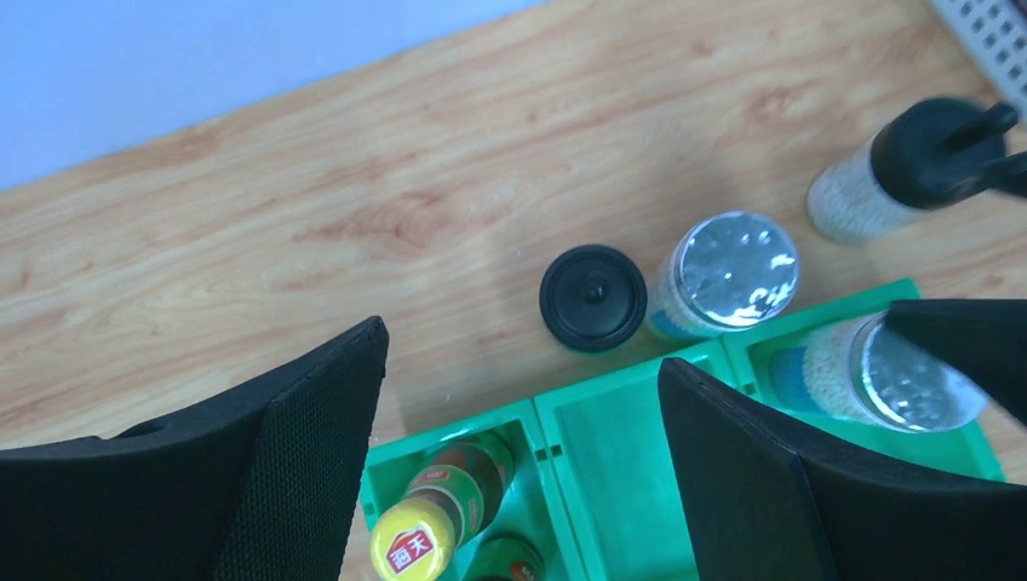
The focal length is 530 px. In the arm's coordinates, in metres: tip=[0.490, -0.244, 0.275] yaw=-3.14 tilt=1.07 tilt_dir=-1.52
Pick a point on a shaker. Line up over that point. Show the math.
Shaker: pixel (931, 160)
Going straight down, the gripper lands at: (555, 384)
Offset right in the image ≈ 0.214 m
Offset up in the image ≈ 0.125 m
Image right, in the arm's axes = (cos(yaw), sin(yaw)) = (cos(-3.14), sin(-3.14)) = (-1.000, -0.002)
Image up, in the arm's axes = (-sin(yaw), cos(yaw)) = (0.002, -1.000)
Move = offset right * image right + offset up * image up = 0.214 * (-1.000, -0.002) + 0.125 * (0.002, -1.000) = (-0.214, -0.125) m
Target = tip + move = (0.490, -0.244) + (-0.214, -0.125) = (0.276, -0.369) m
Distance to move = sqrt((-0.214)^2 + (-0.125)^2) = 0.248 m
Lined up before the move (within 0.02 m)? 0.248 >= 0.02, so no
